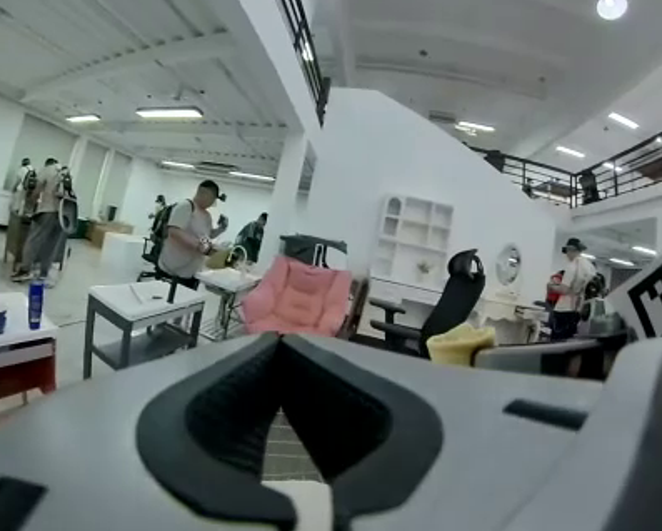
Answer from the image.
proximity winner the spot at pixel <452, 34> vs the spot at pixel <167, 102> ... The spot at pixel <167, 102>.
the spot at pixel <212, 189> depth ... 2.2 metres.
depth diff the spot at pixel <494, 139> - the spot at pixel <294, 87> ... 4.5 metres.
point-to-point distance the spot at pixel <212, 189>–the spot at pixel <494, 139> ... 8.2 metres.
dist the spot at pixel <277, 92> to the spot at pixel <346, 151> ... 1.9 metres.
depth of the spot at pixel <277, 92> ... 2.0 metres.
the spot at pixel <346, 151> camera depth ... 3.7 metres.
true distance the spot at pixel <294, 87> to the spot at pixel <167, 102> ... 2.2 metres.
